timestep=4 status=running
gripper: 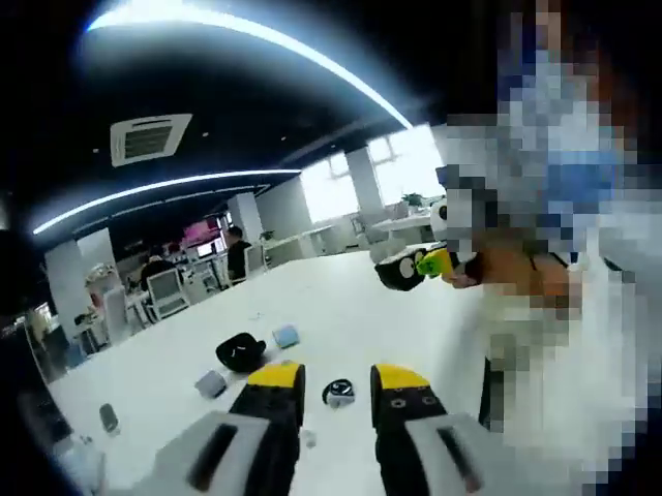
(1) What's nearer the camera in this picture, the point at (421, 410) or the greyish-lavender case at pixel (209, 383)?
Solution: the point at (421, 410)
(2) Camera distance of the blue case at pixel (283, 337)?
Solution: 41.5 cm
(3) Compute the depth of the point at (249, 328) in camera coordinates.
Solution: 54.6 cm
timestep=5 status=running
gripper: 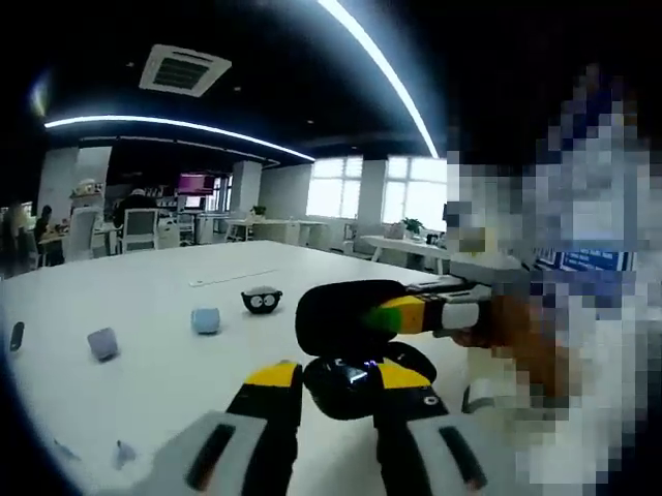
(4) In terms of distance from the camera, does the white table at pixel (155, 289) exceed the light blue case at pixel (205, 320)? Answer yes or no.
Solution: yes
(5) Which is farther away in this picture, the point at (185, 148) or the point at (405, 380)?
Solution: the point at (185, 148)
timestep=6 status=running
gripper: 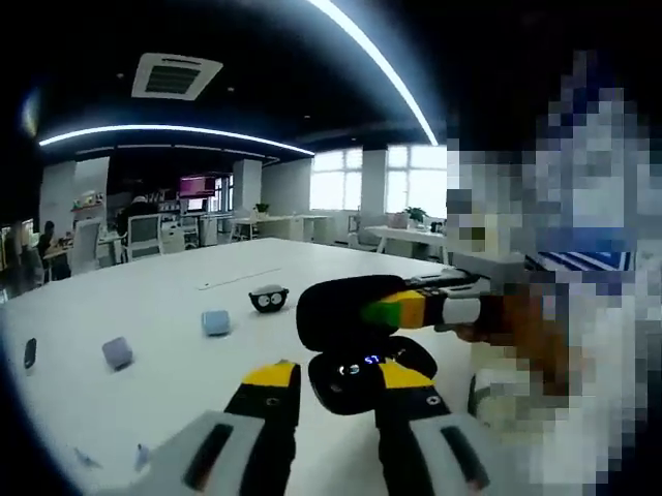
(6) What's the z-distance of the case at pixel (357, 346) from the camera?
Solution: 15.1 cm
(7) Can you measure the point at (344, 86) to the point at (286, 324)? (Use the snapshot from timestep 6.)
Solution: 319.5 cm
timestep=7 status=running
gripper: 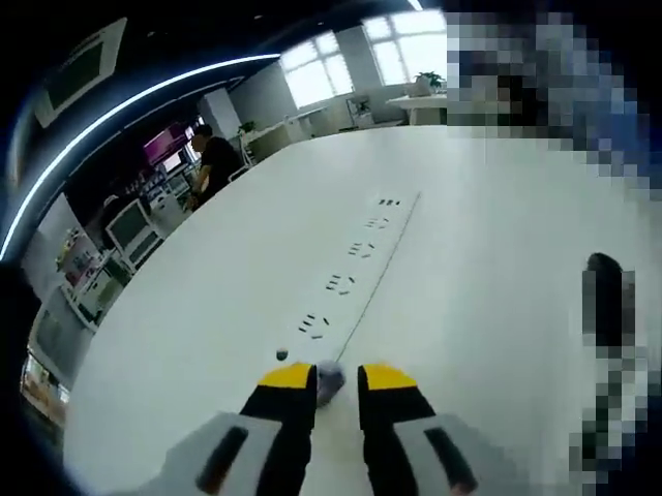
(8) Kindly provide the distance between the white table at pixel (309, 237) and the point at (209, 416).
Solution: 21.2 cm
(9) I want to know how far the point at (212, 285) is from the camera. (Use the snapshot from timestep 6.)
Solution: 50.8 cm
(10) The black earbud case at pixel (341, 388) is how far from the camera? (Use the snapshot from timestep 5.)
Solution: 9.6 cm
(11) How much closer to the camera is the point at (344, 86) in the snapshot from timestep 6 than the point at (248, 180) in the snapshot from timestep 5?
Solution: 366.2 cm
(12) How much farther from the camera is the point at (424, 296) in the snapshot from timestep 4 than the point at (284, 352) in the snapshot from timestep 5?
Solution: 19.7 cm
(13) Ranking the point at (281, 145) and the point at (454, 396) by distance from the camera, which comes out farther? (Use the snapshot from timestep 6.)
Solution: the point at (281, 145)
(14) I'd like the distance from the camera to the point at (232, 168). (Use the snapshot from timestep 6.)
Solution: 597.2 cm
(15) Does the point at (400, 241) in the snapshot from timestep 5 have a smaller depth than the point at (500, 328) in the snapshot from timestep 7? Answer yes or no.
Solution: no
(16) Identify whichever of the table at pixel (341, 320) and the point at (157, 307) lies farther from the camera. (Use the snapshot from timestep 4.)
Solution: the point at (157, 307)
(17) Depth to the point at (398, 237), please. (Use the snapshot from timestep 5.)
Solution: 269.8 cm
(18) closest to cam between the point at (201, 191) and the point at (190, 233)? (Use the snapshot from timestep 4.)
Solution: the point at (190, 233)
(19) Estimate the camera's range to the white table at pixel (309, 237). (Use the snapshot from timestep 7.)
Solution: 24.8 cm
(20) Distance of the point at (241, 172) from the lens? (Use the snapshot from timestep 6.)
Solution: 575.2 cm
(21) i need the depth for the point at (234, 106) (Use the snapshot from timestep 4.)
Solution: 196.0 cm
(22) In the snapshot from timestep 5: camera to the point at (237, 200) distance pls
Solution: 589.1 cm
